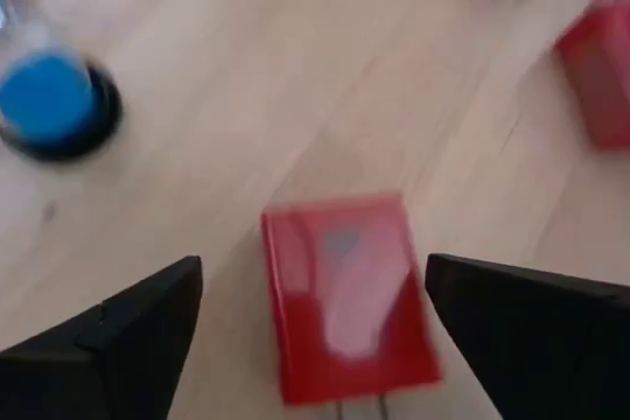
The approach depth from the fingertips to the red block at pixel (607, 48) is about 6.4 cm.
The approach depth from the fingertips to the blue-sand hourglass at pixel (49, 92) is about 3.4 cm.
The horizontal and vertical correction to target the red block at pixel (607, 48) is 11.5 cm to the right and 6.3 cm up.
From the hand's current position, the blue-sand hourglass at pixel (49, 92) is to the left.
According to the wrist camera, the blue-sand hourglass at pixel (49, 92) sits relative to the claw's center line at 4.8 cm up.
